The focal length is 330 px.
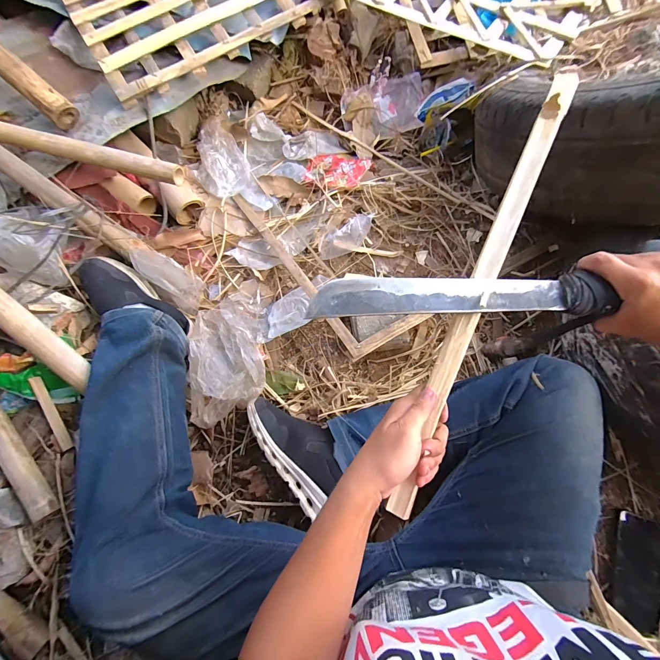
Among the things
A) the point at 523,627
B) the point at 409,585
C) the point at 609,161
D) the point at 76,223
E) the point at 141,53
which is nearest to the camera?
the point at 523,627

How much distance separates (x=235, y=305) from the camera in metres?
0.678

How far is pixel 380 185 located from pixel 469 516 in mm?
644

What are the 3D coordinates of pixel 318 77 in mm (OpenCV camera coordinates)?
(-30, -658, 851)

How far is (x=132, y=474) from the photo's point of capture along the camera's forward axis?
471 mm

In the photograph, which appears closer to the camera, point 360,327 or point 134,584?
point 134,584

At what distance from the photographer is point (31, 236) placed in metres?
0.606

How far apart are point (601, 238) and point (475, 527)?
0.507 meters

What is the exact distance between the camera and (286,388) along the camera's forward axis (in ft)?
2.095

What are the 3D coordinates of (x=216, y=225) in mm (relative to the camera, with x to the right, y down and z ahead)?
(-266, -244, 763)

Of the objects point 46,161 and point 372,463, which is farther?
point 46,161

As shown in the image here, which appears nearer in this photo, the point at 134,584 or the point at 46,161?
the point at 134,584

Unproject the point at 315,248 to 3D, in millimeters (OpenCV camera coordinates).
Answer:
(-32, -183, 734)

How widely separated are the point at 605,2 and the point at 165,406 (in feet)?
4.493

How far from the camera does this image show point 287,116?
87.0 cm

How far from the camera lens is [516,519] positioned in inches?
16.68

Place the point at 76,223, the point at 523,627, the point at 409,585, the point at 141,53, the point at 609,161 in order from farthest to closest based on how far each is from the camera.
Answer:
the point at 141,53 → the point at 76,223 → the point at 609,161 → the point at 409,585 → the point at 523,627

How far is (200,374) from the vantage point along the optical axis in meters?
0.610

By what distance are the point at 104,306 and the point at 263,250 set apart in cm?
33.7

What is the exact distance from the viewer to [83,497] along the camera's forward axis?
1.545ft

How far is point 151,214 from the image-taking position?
760 mm

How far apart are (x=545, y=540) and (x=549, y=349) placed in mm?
357

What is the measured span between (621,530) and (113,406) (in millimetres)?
868
